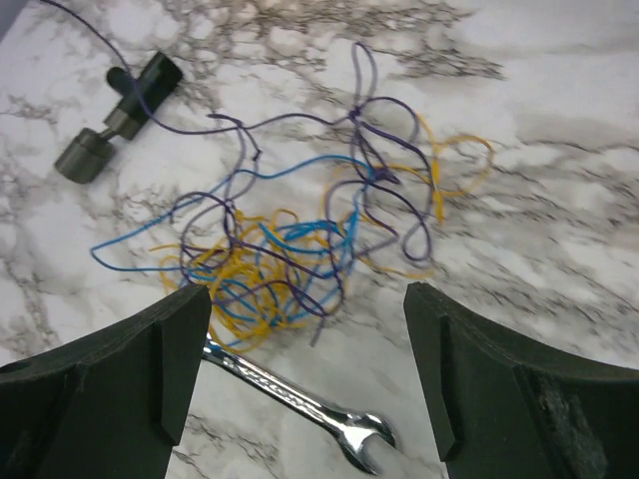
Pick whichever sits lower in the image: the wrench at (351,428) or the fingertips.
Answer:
the wrench at (351,428)
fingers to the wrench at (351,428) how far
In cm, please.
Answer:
approximately 10.1 centimeters
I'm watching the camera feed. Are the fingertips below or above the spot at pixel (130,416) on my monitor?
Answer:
above
